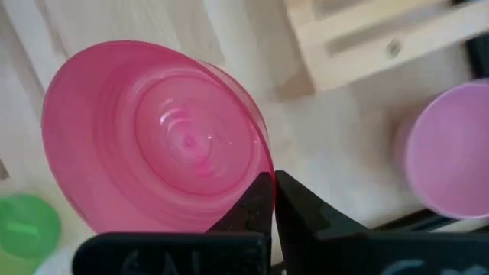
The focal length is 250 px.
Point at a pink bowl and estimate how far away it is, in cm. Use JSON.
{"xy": [442, 138], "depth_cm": 32.0}
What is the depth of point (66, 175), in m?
0.125
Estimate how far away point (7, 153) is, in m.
0.326
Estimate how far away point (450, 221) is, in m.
0.331
